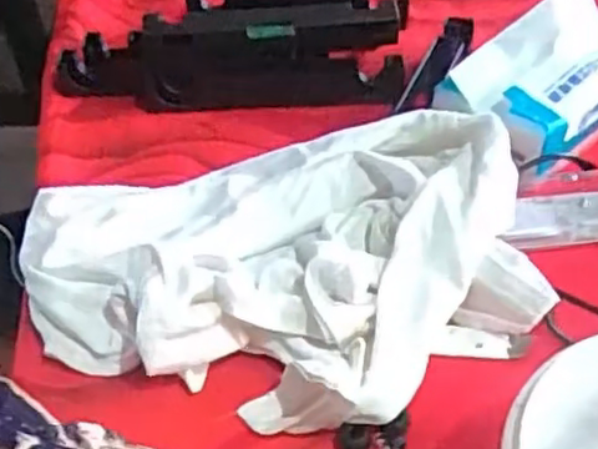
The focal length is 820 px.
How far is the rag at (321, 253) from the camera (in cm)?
45.7
